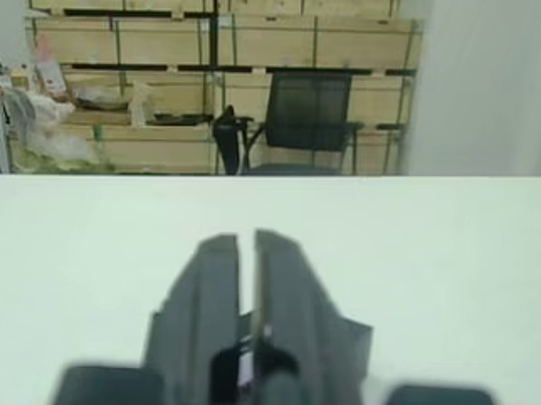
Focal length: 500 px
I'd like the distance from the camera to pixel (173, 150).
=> 2.59 m
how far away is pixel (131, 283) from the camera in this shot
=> 0.33 m
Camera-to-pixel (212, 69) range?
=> 2.66 m
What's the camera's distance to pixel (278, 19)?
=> 2.57 m
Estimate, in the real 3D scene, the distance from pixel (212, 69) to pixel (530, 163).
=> 1.70 m
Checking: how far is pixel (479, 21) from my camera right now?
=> 2.53 m
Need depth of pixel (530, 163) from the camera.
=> 2.68 m
